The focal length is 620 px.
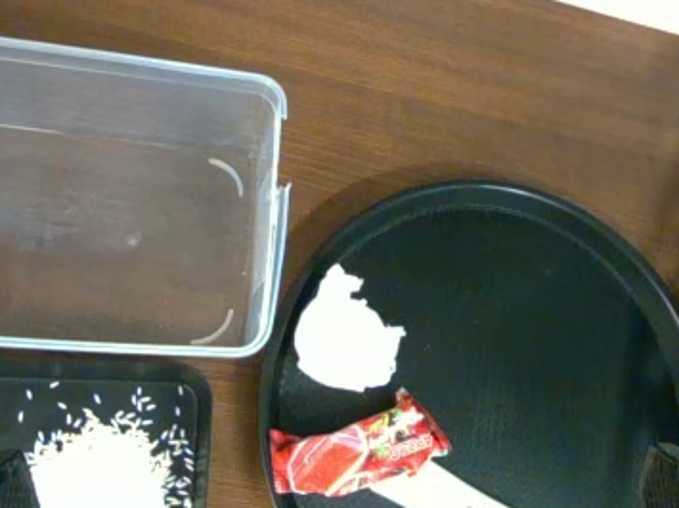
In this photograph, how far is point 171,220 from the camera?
0.47 m

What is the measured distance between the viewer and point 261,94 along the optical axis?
41.1cm

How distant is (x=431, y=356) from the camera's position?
48.0 cm

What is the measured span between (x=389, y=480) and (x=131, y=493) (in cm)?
17.7

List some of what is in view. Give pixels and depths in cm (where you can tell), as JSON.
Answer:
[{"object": "round black tray", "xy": [551, 300], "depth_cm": 51.5}, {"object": "clear tub", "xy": [18, 203]}, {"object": "rice", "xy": [102, 497], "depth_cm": 40.5}, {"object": "tissue", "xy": [345, 325], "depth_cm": 47.2}]

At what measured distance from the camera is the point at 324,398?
17.88 inches

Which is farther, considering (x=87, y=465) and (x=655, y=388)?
(x=655, y=388)

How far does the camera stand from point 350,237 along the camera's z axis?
48.5 cm

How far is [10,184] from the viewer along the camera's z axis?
0.46 m

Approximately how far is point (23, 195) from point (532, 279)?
0.40m

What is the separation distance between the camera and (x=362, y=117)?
535 millimetres

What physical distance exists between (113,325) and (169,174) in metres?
0.12

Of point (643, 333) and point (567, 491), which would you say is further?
point (643, 333)

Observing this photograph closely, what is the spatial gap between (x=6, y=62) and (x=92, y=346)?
0.635 ft

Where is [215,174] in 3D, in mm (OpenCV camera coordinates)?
(-98, -62, 490)

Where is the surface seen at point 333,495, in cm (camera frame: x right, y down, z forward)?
(-0.4, 17.1, 43.6)

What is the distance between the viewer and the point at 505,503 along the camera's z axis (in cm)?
45.8

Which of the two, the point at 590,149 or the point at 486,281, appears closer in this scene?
the point at 486,281
